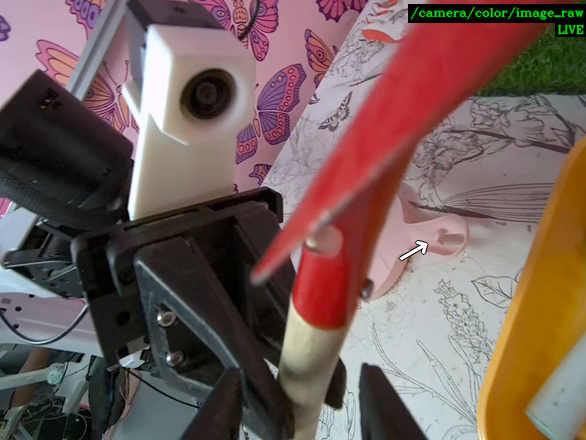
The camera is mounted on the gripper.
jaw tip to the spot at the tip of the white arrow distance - 244mm
